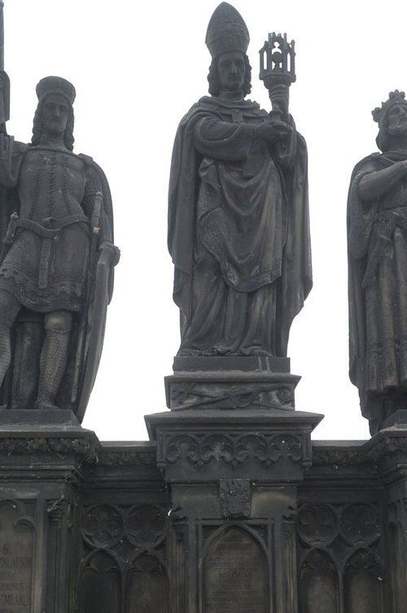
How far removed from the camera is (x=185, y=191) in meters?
8.44

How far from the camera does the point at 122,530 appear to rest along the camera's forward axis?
24.2ft

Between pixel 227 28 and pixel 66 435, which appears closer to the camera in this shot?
pixel 66 435

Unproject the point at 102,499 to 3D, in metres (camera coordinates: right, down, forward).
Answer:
(-0.89, 1.69, 7.44)

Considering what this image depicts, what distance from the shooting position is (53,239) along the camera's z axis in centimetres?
794

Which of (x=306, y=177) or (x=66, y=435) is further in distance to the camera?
(x=306, y=177)

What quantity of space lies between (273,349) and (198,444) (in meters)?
1.42

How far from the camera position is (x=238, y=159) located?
27.6 ft

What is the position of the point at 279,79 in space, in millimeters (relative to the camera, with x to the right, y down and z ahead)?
(720, -2116, 8449)

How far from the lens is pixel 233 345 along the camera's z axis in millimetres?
7962

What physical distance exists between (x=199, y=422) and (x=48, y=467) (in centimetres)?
130

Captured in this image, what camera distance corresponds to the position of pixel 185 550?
6.95 metres

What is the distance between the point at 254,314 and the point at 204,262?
2.25 feet

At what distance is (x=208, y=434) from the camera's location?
23.6 feet

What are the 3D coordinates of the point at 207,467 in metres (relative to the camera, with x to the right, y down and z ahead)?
(0.04, 1.35, 7.13)

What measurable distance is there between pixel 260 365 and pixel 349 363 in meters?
1.08

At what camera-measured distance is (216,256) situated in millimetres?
8151

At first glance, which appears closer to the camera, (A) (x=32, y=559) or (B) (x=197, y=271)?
(A) (x=32, y=559)

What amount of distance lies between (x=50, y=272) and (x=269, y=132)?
2.42 metres

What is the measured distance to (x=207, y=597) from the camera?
6882 mm

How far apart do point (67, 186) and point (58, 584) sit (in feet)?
11.9
